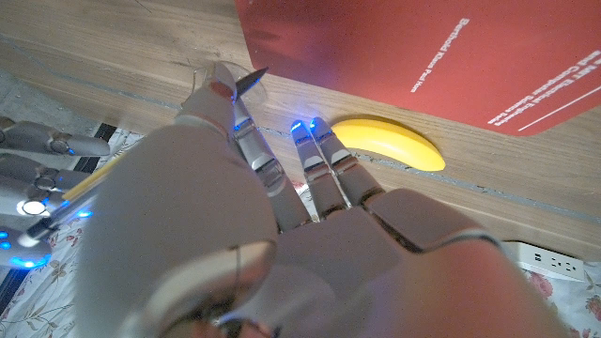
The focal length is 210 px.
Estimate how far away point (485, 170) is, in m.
0.286
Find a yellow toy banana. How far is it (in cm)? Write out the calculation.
Location: (390, 144)
Endpoints: (334, 124), (442, 157)
Span in pixels = sqrt((442 - 334)**2 + (157 - 124)**2) = 113 px
Physical span ~ 14.0 cm
Depth = focal length * physical span / span in pixels = 210 * 14.0 / 113 = 26.0 cm
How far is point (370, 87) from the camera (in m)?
0.170
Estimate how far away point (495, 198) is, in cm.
34.7
